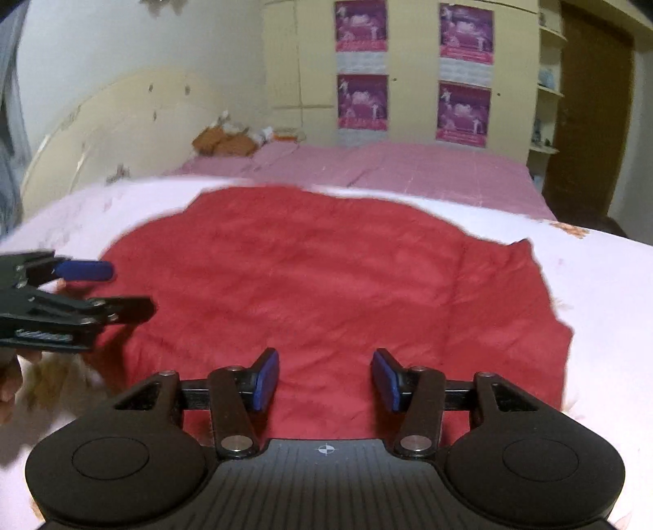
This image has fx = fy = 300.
Given pixel (157, 72) and pixel (280, 135), return the one farther from the camera.
A) pixel (157, 72)
B) pixel (280, 135)
=> B
Distance from camera to pixel (82, 220) minus distance to pixel (547, 270): what is it?
A) 30 cm
B) 10 cm
C) 6 cm
D) 17 cm
=> D
Estimate the distance from the camera to pixel (199, 126).
A) 226 cm
B) 152 cm
=> B
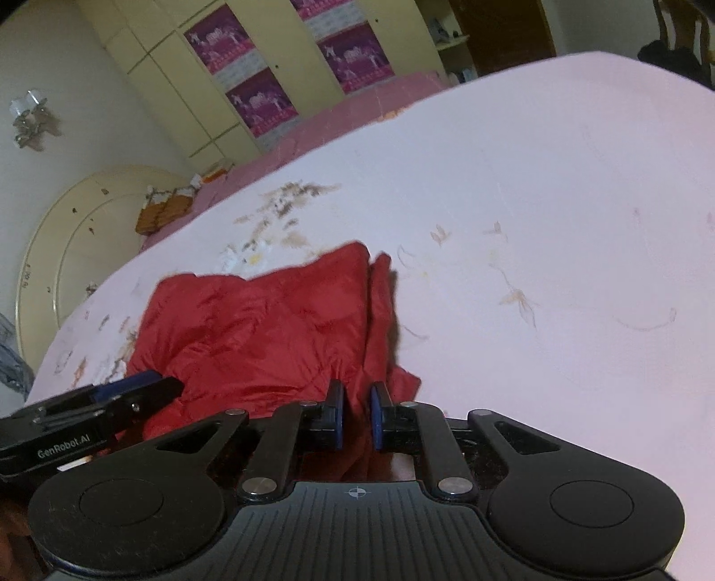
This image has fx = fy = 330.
Given pixel (127, 215) and pixel (431, 412), return the one farther from the camera.
A) pixel (127, 215)
B) pixel (431, 412)
=> A
Distance from camera to pixel (474, 41) minus distance to pixel (96, 155): what is it?
A) 117 cm
B) 56 cm
C) 13 cm
D) 27 cm
=> B
Estimate the distance from the camera to pixel (306, 298).
A) 12 cm
B) 18 cm
C) 27 cm
D) 8 cm
=> B
